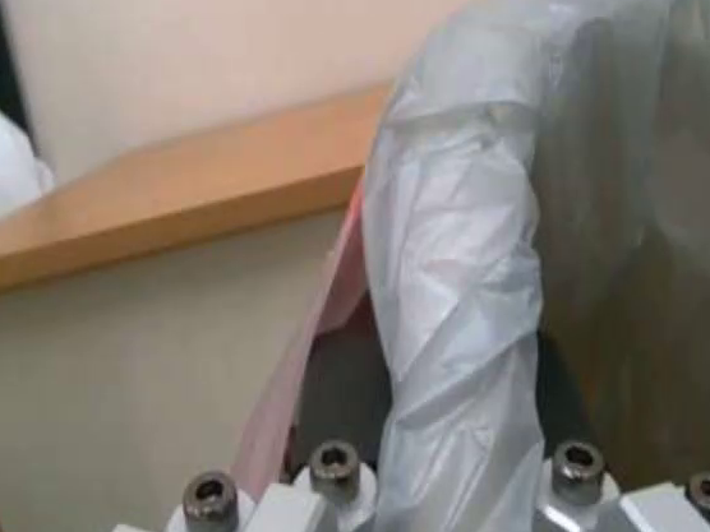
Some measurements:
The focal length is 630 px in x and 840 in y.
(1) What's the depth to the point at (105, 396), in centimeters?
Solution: 32.8
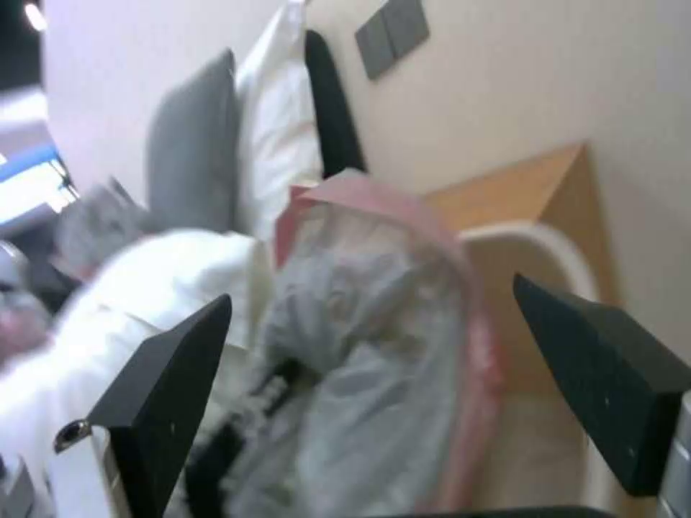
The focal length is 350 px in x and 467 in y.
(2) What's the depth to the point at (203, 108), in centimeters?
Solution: 75.4
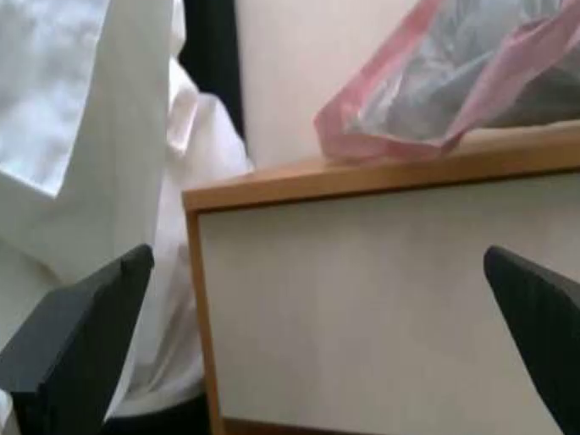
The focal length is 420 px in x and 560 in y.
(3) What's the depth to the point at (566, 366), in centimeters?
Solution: 9.1
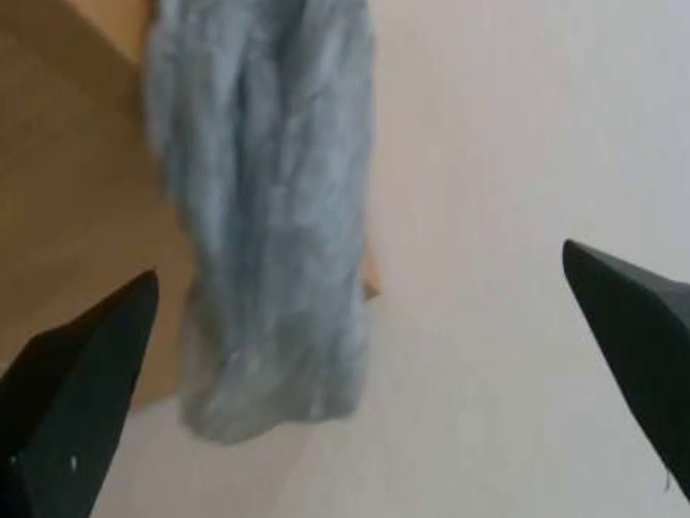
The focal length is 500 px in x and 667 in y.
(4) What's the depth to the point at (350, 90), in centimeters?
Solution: 11.4
